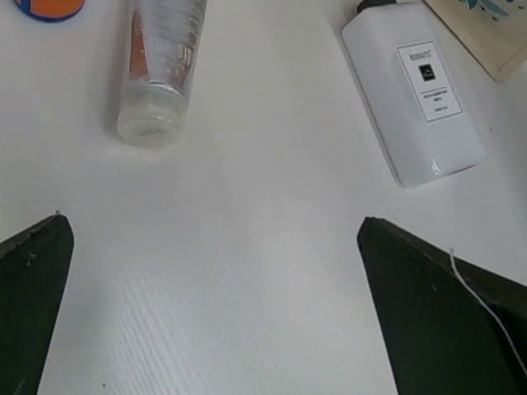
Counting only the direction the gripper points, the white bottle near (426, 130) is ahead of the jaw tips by 219 millimeters.
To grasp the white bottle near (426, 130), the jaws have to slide right.
